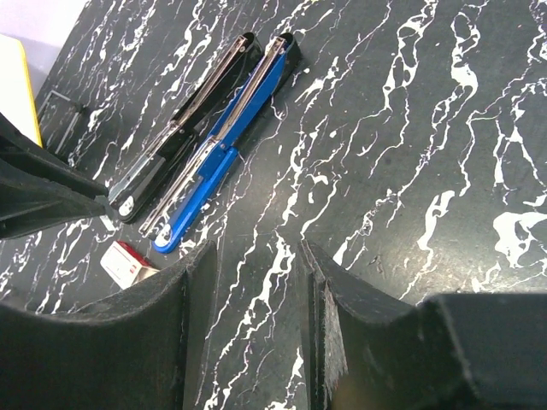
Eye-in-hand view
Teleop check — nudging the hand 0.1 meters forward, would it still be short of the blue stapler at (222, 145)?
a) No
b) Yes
b)
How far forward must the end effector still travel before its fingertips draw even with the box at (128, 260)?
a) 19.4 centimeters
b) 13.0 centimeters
b)
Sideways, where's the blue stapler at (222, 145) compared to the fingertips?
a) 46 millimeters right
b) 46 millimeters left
b)
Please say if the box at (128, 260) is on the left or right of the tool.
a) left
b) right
a)
